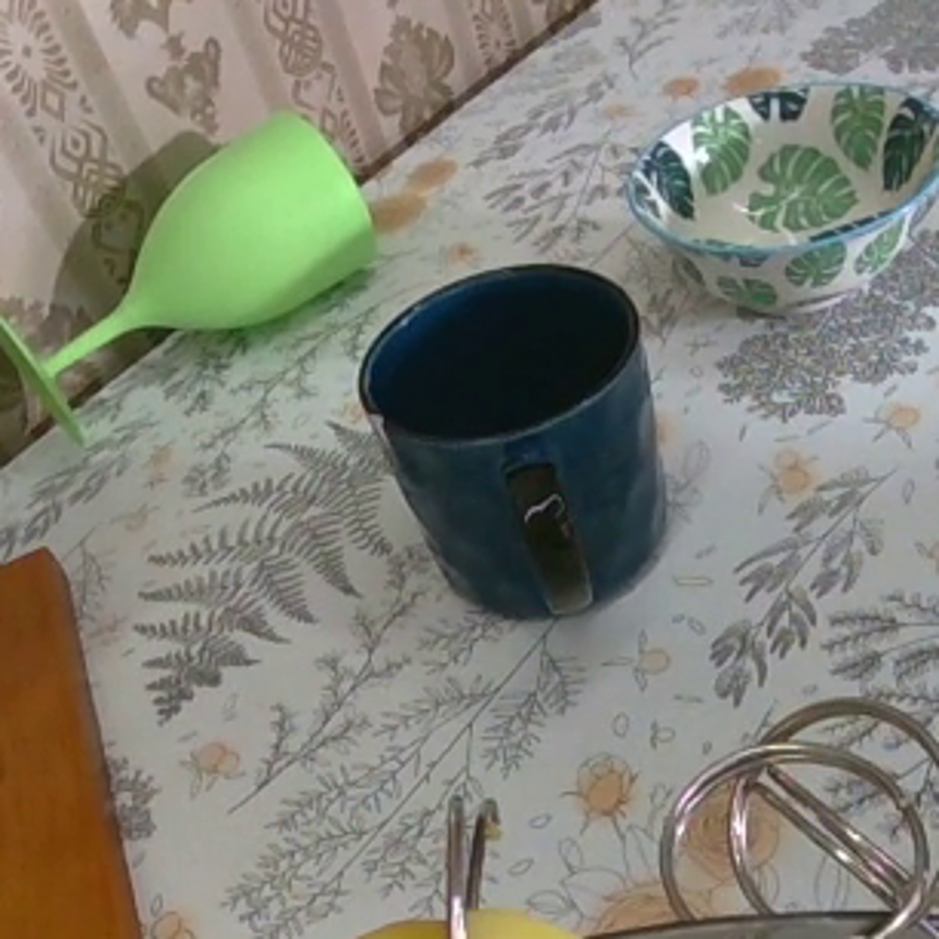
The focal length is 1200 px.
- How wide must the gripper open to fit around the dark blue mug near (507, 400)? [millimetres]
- 80 mm
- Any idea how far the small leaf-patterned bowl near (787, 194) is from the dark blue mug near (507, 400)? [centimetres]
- 18.6 cm
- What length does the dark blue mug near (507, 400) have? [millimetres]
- 115 mm
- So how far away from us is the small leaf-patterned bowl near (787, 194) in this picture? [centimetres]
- 51.2 cm
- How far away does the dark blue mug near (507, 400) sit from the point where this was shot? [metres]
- 0.417 m
